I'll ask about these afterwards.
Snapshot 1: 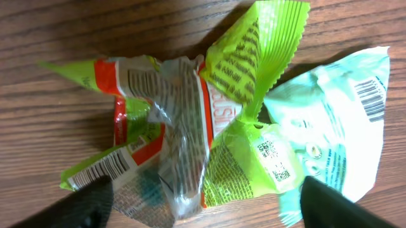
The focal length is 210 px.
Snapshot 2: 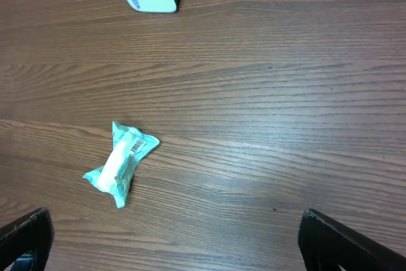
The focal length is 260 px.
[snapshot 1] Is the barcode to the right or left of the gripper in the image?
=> Right.
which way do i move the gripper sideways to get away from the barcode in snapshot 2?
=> Right.
